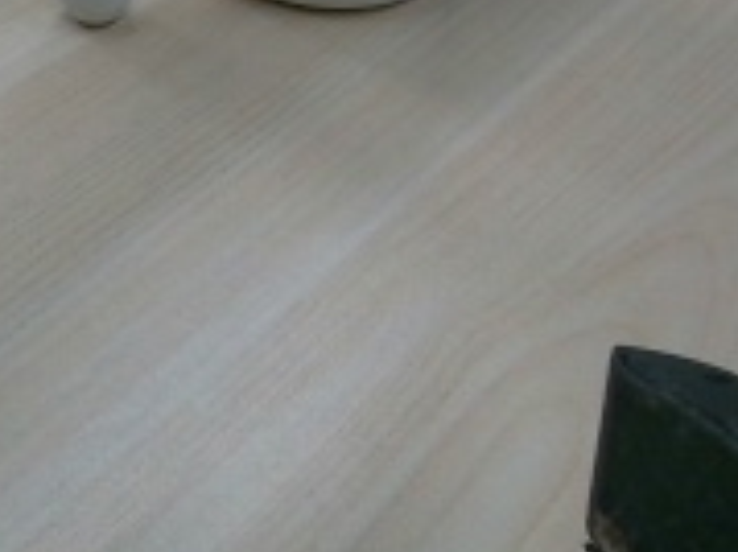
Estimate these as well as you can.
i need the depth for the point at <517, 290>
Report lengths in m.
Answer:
0.179 m
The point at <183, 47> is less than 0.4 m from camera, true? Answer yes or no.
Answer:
yes
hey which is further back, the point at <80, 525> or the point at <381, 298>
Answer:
the point at <381, 298>
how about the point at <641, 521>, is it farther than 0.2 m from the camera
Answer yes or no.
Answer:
no
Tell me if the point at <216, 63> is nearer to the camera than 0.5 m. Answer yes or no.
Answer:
yes
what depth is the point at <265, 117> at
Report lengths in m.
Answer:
0.196 m
